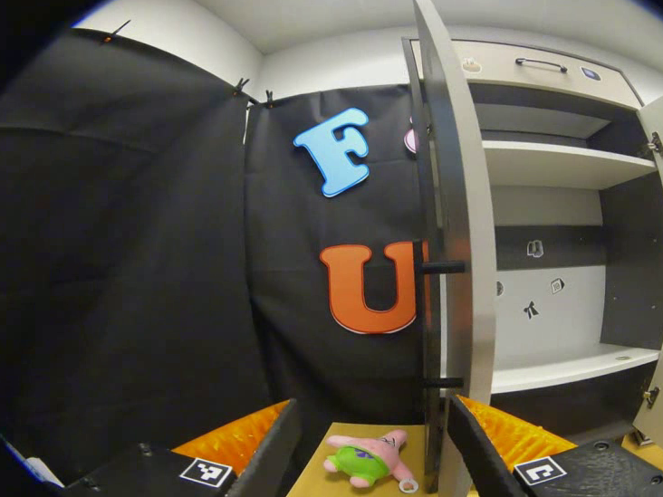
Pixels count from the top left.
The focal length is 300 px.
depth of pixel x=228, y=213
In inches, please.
That's 31.0in.

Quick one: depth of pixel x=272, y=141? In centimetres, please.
Around 93.6cm.

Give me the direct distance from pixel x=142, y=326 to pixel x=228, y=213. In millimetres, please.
Around 423mm.

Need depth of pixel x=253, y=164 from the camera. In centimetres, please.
About 91.2cm.

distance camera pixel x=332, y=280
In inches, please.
Maybe 33.6in.

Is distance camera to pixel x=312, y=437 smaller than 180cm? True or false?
True

